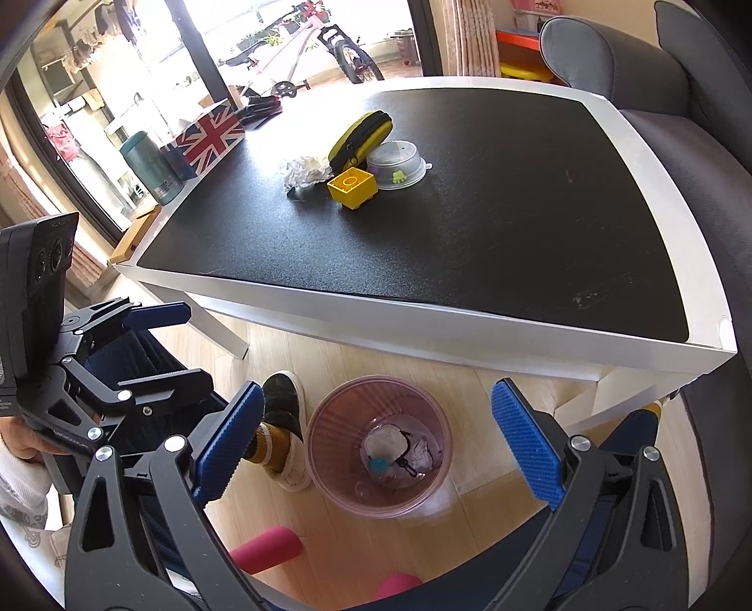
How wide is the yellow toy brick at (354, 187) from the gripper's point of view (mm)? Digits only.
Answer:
41
